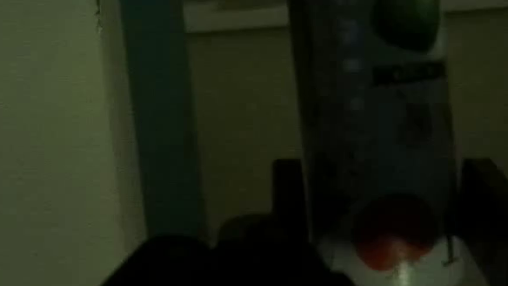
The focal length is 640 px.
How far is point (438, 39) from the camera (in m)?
0.16
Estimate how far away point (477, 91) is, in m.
0.59
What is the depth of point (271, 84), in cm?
54.0
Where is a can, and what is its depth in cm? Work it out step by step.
Position in the image: (369, 41)
Edges: (301, 115), (448, 102)
Apparent size = √((448 - 301)² + (115 - 102)²) = 148 px
Real size ≈ 3.6 cm
Distance = focal length × real size / apparent size = 640 × 3.6 / 148 = 15.6 cm
